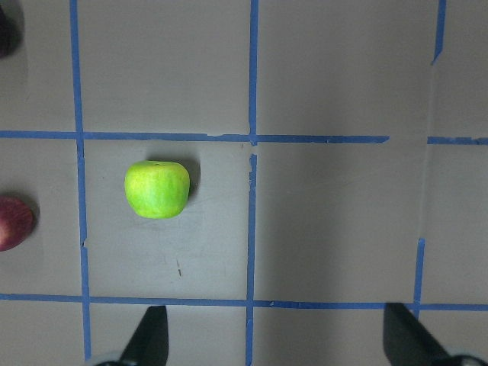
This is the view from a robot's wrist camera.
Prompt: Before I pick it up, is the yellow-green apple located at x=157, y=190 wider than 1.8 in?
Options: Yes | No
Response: Yes

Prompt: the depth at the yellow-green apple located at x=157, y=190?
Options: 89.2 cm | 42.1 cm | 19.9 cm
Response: 42.1 cm

